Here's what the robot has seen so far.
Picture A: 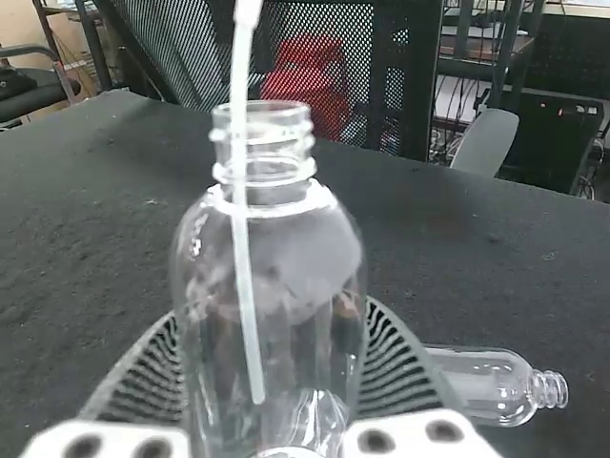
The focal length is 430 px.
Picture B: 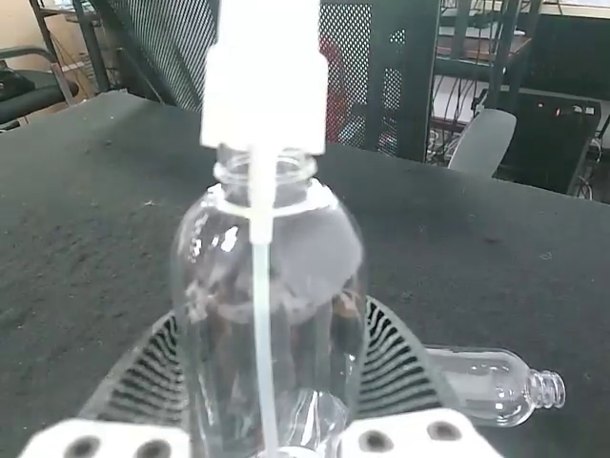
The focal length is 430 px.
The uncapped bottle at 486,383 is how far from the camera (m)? 0.240 m.
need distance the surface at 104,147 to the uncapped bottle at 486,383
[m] 0.560 m.
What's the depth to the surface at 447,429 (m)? 0.103 m.
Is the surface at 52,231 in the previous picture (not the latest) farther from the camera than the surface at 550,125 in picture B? No.
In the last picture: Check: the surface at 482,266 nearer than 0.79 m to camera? Yes.
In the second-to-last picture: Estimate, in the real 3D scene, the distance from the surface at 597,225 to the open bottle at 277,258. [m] 0.395 m.
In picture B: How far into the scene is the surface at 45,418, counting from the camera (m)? 0.276 m.
